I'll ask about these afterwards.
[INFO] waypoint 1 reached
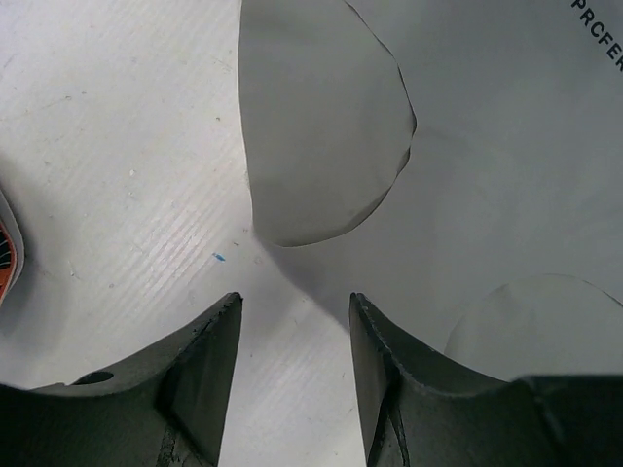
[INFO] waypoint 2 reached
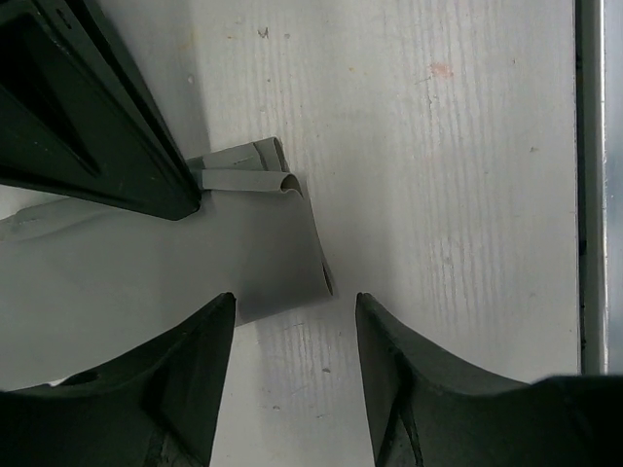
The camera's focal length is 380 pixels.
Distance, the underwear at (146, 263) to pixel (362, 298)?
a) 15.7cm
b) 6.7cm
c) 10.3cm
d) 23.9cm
c)
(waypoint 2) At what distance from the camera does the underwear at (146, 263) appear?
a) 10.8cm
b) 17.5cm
b)
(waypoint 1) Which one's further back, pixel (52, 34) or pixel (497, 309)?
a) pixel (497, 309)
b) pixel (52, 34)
a)
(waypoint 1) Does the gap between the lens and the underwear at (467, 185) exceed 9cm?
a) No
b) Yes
b)
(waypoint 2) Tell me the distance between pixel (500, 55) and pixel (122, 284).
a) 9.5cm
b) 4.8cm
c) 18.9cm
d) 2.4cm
c)
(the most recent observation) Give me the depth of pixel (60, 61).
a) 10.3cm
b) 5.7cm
a)
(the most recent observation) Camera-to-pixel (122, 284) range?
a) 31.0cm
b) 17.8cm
b)
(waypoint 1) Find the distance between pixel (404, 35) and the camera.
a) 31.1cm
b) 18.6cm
b)
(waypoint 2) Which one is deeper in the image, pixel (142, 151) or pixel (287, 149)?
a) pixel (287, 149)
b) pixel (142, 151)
a)
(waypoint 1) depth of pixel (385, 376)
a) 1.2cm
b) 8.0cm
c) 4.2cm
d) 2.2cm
b)
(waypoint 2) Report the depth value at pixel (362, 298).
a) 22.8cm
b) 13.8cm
b)
